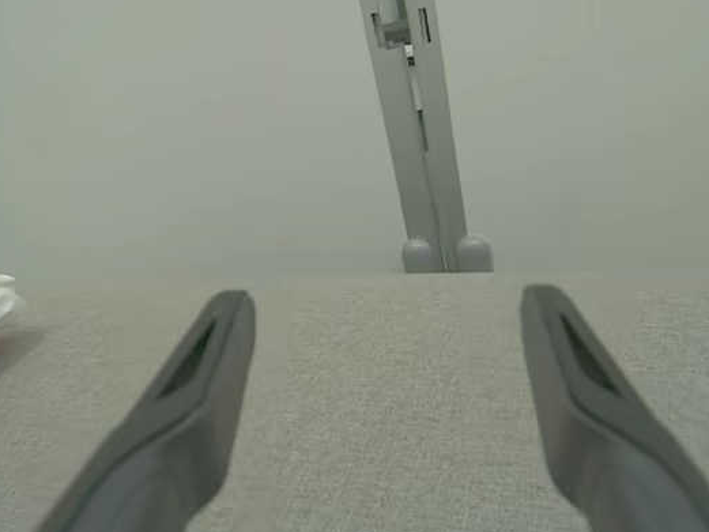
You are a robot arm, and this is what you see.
How far is pixel (286, 327) from me, looking through this camera? Roughly is fine. Tell me briefly.
=> The camera is separated from pixel (286, 327) by 17 inches.
Can you tell how far pixel (368, 363) is from the camera? Roughly is fine. Use a full sentence.
=> From the viewpoint of this photo, pixel (368, 363) is 14 inches away.
If you measured from the camera, would pixel (648, 116) or pixel (290, 319) be closer? Use a full sentence.
=> In this photo, of pixel (648, 116) and pixel (290, 319), the one closer to the camera is pixel (290, 319).
Range to pixel (151, 31)? Roughly is fine. Use a full sentence.
=> From the viewpoint of this photo, pixel (151, 31) is 31 inches away.
Can you tell me which is farther away, pixel (319, 301) or pixel (476, 336)? Use a full sentence.
=> Between pixel (319, 301) and pixel (476, 336), the one lying at greater depth is pixel (319, 301).
Estimate, in the real 3D scene, the distance from pixel (648, 116) to pixel (476, 336). Roughly is fine. Use a full sentence.
=> The direct distance between pixel (648, 116) and pixel (476, 336) works out to 16 inches.
How far off is pixel (290, 319) from pixel (368, 363)? Roughly is fine. Tell me briefly.
=> Pixel (368, 363) and pixel (290, 319) sit about 3 inches from each other.
